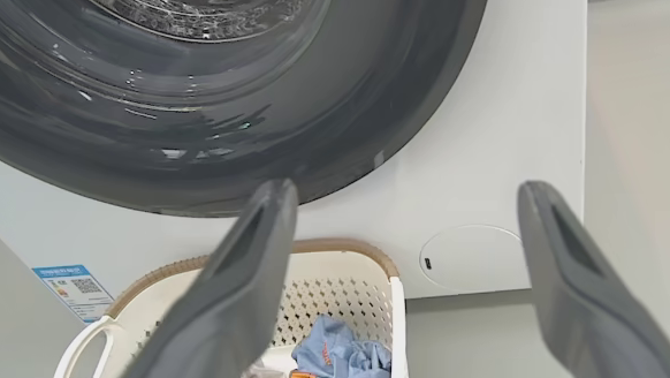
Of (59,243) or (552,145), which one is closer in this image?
(552,145)

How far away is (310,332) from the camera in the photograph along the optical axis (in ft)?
1.778

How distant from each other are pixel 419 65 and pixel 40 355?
25.01 inches

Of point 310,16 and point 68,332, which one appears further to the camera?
point 68,332

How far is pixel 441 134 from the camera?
45.2 centimetres

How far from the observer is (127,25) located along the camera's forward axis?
0.462m

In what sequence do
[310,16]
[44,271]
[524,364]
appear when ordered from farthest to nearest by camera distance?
1. [44,271]
2. [524,364]
3. [310,16]

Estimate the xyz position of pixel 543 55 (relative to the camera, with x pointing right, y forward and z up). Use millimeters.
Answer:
(152, 397, 98)

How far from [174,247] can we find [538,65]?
0.382 meters

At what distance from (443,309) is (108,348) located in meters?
0.339

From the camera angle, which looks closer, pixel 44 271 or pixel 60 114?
pixel 60 114

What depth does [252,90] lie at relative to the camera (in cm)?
43.1

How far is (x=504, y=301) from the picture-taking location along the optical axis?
60.6cm

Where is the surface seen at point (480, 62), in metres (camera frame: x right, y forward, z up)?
(0.107, 0.407, 0.094)

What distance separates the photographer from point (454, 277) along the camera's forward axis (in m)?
0.568

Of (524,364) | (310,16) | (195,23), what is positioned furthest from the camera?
(524,364)

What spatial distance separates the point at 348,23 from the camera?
378mm

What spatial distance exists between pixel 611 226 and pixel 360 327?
325mm

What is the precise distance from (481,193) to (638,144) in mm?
381

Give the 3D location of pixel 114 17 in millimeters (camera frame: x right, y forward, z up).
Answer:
(-173, 457, 136)

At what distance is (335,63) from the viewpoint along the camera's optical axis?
395mm

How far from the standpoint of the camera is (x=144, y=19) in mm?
459

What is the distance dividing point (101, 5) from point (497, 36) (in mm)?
305
